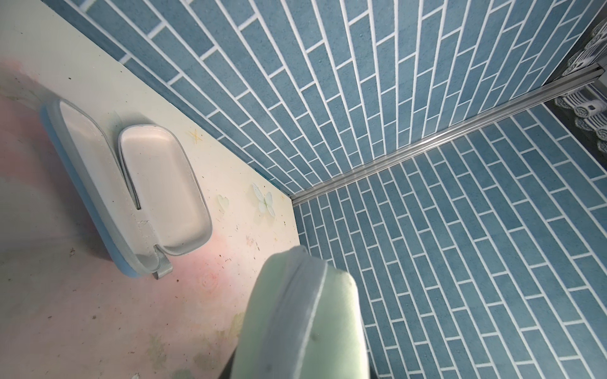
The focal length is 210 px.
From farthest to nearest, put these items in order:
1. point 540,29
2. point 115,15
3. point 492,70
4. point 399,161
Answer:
point 399,161 → point 492,70 → point 540,29 → point 115,15

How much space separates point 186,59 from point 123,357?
0.395 m

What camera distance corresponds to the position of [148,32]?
12.34 inches

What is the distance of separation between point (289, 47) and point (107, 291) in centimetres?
41.5

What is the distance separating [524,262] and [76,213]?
0.895 metres

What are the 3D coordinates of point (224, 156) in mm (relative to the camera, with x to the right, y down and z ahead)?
(-167, -101, 492)

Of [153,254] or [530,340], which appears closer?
[153,254]

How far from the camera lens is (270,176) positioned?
70.9cm

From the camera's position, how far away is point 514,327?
53.0cm

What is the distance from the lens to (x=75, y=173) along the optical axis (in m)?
0.187

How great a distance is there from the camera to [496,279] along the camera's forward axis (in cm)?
56.7

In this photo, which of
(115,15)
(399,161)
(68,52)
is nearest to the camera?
(68,52)

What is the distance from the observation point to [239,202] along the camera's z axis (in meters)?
0.485

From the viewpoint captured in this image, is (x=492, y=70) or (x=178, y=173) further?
(x=492, y=70)

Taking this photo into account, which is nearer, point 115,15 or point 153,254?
point 153,254

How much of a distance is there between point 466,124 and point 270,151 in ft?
2.034

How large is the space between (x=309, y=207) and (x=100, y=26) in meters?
0.681

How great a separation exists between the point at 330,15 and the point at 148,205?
1.273ft

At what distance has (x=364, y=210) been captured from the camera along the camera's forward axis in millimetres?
756

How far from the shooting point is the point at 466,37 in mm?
424

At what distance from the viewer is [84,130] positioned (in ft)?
0.809

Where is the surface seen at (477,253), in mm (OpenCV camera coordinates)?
(510, 131, 597)

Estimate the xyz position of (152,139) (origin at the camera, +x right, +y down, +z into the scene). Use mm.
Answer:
(-217, -91, 321)
